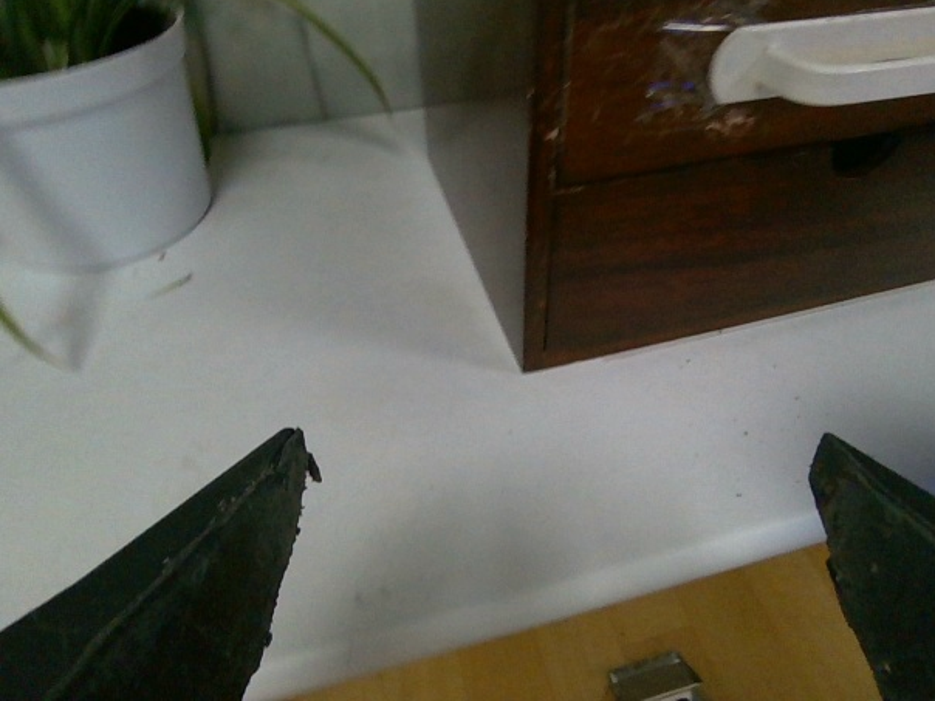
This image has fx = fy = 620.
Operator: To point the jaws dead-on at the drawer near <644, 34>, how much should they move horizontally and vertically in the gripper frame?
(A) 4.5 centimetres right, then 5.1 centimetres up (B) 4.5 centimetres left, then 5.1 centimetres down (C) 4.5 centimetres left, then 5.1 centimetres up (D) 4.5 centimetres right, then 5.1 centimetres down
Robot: (A)
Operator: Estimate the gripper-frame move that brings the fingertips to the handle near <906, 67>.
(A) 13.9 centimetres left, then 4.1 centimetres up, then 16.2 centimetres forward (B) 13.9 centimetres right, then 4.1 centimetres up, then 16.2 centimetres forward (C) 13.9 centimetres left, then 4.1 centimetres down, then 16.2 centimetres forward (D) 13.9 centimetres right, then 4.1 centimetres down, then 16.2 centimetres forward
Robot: (B)
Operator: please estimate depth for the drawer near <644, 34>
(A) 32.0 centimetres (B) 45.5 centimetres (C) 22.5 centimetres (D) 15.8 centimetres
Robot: (C)
